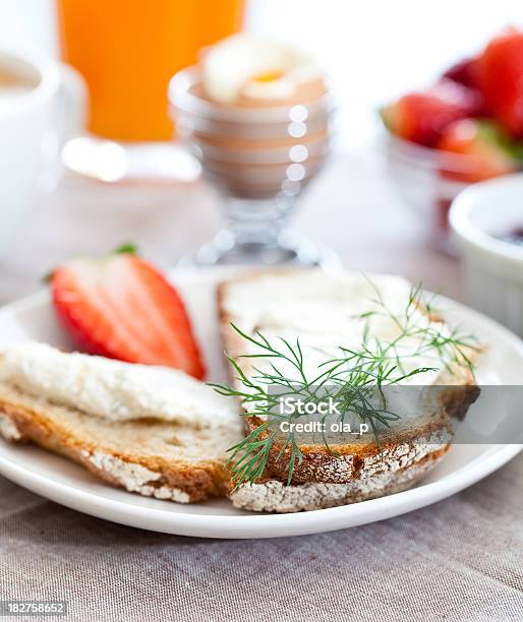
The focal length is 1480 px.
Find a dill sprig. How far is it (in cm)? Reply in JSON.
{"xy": [337, 377], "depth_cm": 38.1}
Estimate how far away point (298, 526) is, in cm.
35.4
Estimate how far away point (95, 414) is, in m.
0.40
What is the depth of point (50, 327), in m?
0.45
